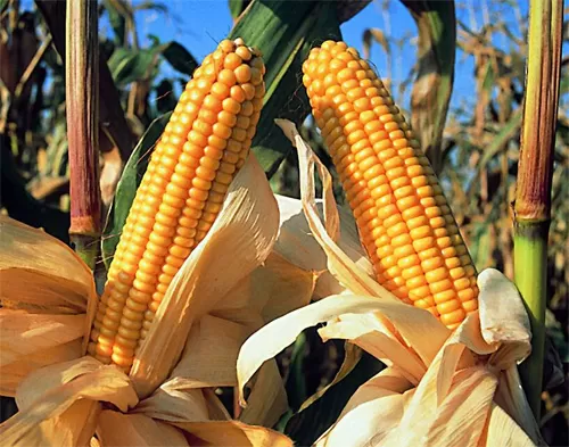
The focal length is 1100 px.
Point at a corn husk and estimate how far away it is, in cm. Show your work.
Position in the image: (409, 349)
Opposite edges: (281, 126), (538, 443)
Size in pixels = √((538 − 281)² + (443 − 126)²) = 408 px
Physical size ≈ 22.2 cm
Distance = focal length × physical size ÷ size in pixels = 1100 × 22.2 ÷ 408 = 59.9 cm
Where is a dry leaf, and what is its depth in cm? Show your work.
Position in the image: (205, 281)
Opposite edges: (137, 390), (266, 183)
Size in pixels = √((266 − 137)² + (390 − 183)²) = 244 px
Physical size ≈ 14.3 cm
Distance = focal length × physical size ÷ size in pixels = 1100 × 14.3 ÷ 244 = 64.5 cm
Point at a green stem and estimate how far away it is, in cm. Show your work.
Position in the image: (534, 299)
Opposite edges: (532, 222), (536, 417)
Size in pixels = √((536 − 532)² + (417 − 222)²) = 195 px
Physical size ≈ 10.9 cm
Distance = focal length × physical size ÷ size in pixels = 1100 × 10.9 ÷ 195 = 61.5 cm
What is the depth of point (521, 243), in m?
0.609
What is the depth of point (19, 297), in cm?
65.2
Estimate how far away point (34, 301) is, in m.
0.657
